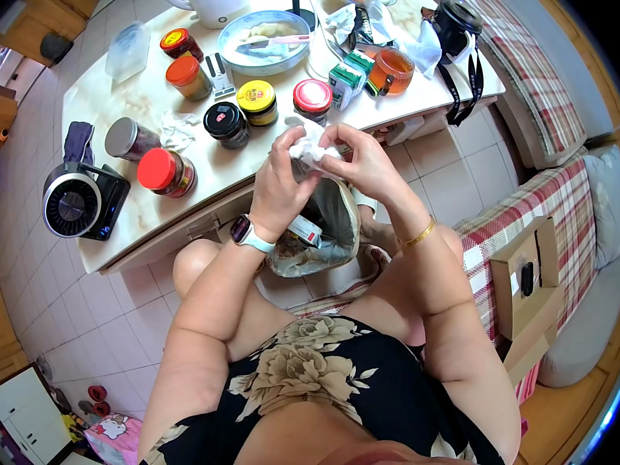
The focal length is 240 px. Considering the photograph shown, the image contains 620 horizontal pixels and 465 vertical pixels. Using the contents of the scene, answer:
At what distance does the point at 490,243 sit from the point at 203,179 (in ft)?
2.450

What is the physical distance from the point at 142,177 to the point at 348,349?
427 millimetres

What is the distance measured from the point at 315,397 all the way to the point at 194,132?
1.708ft

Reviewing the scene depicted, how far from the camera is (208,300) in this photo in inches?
12.25

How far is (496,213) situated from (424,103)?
0.431m

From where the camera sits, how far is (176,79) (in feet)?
1.059

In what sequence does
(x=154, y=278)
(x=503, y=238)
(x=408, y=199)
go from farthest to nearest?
(x=154, y=278) > (x=503, y=238) > (x=408, y=199)

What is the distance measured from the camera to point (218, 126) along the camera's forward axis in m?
0.344

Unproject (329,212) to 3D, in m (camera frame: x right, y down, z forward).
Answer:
(0.057, -0.061, 0.705)

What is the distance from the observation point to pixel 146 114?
42.2cm

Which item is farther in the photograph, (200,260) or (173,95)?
(173,95)

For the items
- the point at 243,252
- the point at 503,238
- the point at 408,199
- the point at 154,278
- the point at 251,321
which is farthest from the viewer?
the point at 154,278

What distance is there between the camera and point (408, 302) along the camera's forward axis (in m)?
0.381

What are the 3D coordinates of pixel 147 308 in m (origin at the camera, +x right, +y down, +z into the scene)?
(-0.729, 0.337, 0.852)

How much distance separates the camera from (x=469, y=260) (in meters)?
0.528

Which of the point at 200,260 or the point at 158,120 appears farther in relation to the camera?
the point at 158,120

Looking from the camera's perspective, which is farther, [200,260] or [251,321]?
[251,321]

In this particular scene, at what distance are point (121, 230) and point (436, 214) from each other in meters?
1.064

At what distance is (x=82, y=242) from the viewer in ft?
1.382

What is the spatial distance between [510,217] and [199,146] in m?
0.880

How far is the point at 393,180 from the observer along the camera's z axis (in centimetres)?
28.3

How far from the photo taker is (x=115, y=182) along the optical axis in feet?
1.264

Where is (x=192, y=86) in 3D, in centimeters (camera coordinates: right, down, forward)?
(-22.9, -30.5, 37.6)
